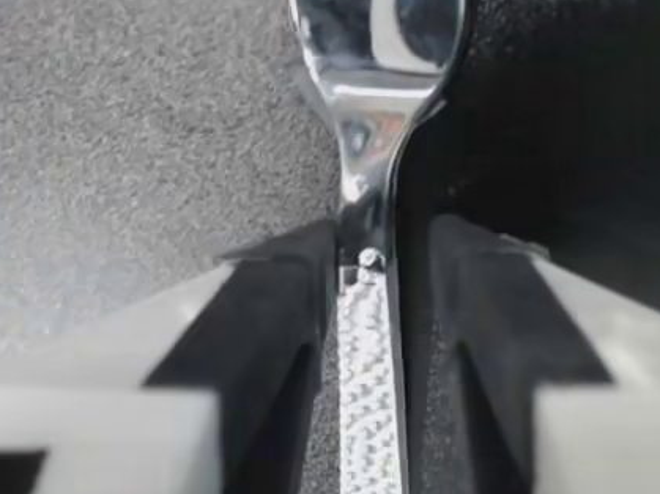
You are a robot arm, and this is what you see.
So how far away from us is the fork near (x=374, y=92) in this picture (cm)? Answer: 13.2
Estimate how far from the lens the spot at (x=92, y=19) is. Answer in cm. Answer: 14.9
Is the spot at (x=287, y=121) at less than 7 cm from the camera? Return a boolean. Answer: false
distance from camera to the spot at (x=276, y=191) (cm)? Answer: 15.2
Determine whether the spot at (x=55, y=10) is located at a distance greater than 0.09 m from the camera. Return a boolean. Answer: true
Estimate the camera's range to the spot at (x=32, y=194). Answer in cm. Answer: 16.7
